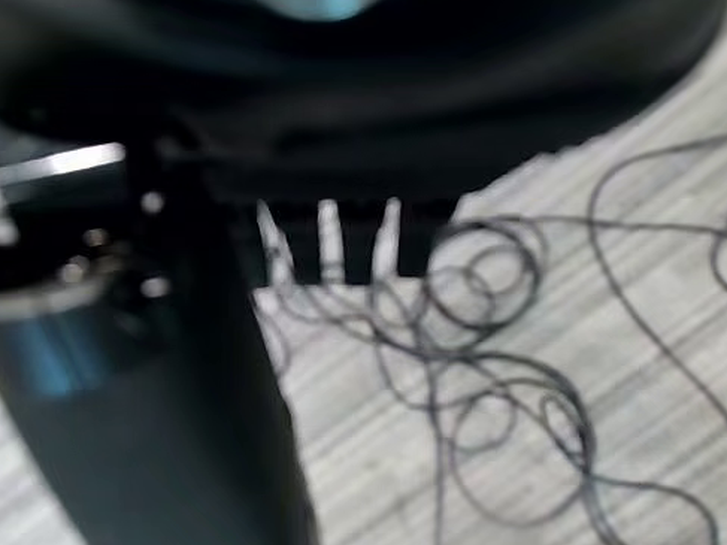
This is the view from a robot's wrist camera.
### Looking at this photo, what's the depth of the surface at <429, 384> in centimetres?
66.6

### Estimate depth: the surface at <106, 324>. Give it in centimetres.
5.1

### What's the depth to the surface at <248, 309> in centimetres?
6.8

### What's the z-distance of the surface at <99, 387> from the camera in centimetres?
5.2

